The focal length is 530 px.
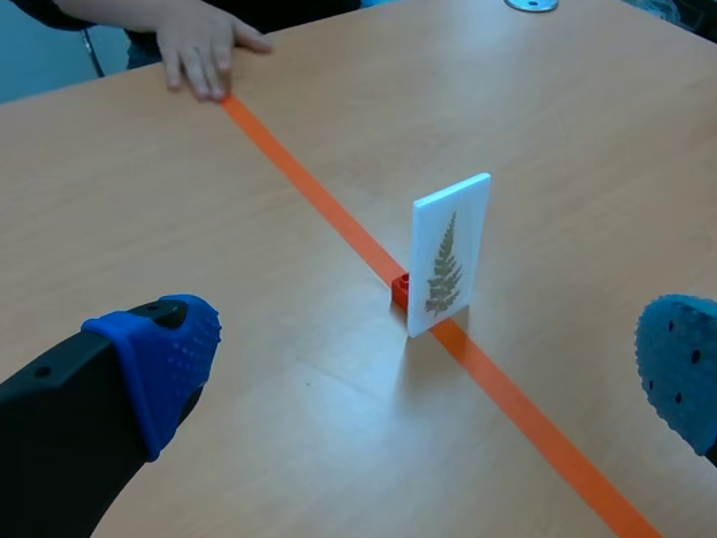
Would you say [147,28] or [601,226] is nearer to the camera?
[601,226]

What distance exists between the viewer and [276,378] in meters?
0.341

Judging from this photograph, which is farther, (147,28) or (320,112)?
(147,28)

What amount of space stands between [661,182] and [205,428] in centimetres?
44.6

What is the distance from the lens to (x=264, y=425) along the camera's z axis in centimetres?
31.9

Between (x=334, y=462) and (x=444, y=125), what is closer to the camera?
(x=334, y=462)

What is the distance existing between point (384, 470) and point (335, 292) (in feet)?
0.447

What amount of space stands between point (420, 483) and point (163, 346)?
0.240 m

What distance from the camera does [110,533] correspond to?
0.278 meters

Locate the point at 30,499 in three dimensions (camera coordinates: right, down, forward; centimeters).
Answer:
(-4.2, 3.0, 6.9)

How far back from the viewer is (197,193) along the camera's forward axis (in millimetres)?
461

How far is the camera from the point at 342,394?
333 mm

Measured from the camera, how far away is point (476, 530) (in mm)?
277

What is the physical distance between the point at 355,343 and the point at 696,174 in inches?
14.89

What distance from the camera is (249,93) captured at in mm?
569

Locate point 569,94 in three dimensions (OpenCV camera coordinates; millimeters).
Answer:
(234, -193, 582)

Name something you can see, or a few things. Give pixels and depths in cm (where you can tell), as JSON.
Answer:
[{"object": "card", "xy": [449, 253], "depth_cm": 32.0}, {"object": "small red brick", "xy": [401, 287]}]

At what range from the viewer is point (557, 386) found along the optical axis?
0.337 metres
